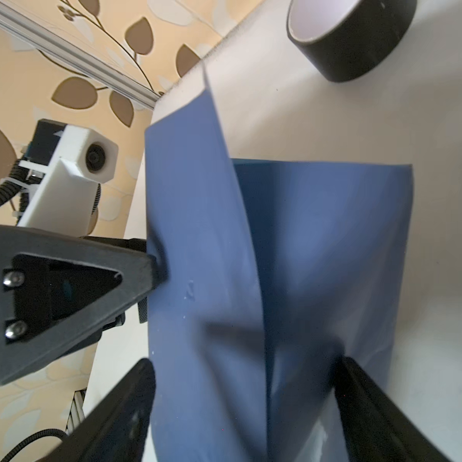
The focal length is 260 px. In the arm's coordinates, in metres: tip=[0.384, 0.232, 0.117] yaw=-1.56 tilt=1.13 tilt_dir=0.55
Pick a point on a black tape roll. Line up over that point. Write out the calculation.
Black tape roll: at (346, 35)
Spot straight below the gripper: (369, 361)
Offset right in the image ≈ 0.045 m (measured in the arm's xy plane; from this camera angle, the point appears left of the landing spot)
Offset up in the image ≈ 0.195 m
Image right, in the arm's axes = (cos(yaw), sin(yaw)) = (cos(-1.56), sin(-1.56)) = (0.011, -1.000)
Image up, in the arm's axes = (-sin(yaw), cos(yaw)) = (1.000, 0.011)
Move = offset right × image right + offset up × image up = 0.045 × (0.011, -1.000) + 0.195 × (1.000, 0.011) = (0.195, -0.043) m
Goal = tip + move = (0.384, 0.232) + (0.195, -0.043) = (0.579, 0.189) m
Length of the move = √(0.195² + (-0.043)²) = 0.200 m
Lined up already (within 0.02 m)? 0.200 ≥ 0.02, so no
